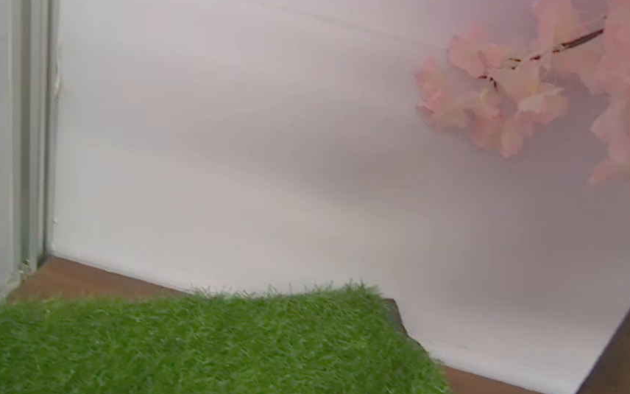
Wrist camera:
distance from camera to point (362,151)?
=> Around 0.504 m
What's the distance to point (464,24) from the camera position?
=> Around 0.441 m
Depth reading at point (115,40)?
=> Around 0.475 m
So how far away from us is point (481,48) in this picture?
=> Around 0.438 m
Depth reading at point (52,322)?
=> Around 0.416 m
